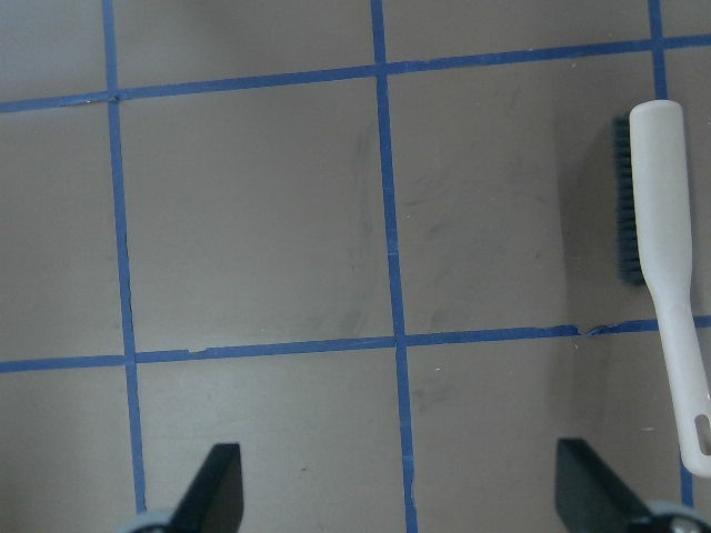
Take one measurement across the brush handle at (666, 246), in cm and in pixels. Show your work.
Real size ≈ 27.0 cm
Endpoints: (652, 101), (688, 468)
Apparent size = √((688 - 652)² + (468 - 101)²) = 369 px
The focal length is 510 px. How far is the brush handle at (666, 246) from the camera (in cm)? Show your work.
Distance from the camera = focal length · real size / apparent size = 510 · 27.0 / 369 = 37.3 cm
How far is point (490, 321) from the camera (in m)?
0.450
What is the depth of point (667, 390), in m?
0.443
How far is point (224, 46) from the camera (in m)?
0.458
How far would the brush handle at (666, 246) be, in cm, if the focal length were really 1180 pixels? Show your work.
Distance from the camera = focal length · real size / apparent size = 1180 · 27.0 / 369 = 86.3 cm
